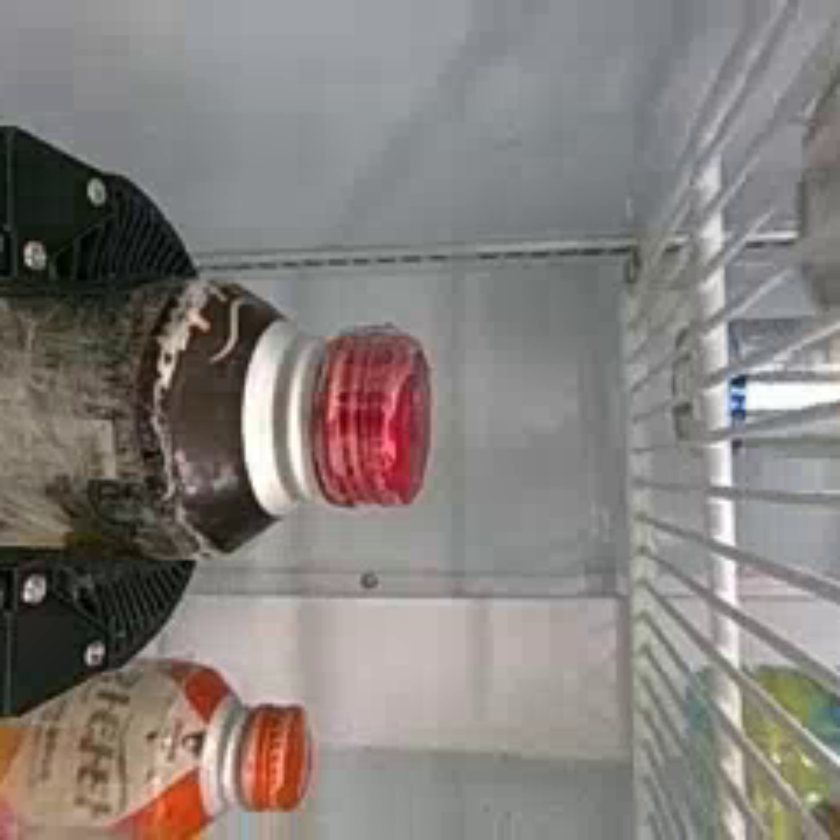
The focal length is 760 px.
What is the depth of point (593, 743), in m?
0.404
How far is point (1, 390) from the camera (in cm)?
13.9
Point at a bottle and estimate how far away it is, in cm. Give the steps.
Position in the image: (131, 418)
Endpoints: (119, 292), (119, 547)
Span in the image = 547 - 292 = 255 px
Real span ≈ 4.9 cm
Depth = focal length * real span / span in the image = 760 * 4.9 / 255 = 14.6 cm
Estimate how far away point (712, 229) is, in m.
0.243
